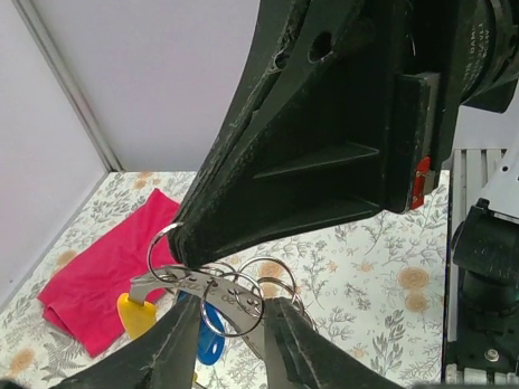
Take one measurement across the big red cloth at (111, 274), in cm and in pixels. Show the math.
Real size ≈ 30.8 cm
Edges: (64, 332), (173, 200)
Size in pixels = √((173 - 64)² + (332 - 200)²) = 171 px
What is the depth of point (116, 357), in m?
0.090
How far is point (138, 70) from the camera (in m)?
0.832
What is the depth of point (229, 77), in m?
0.781
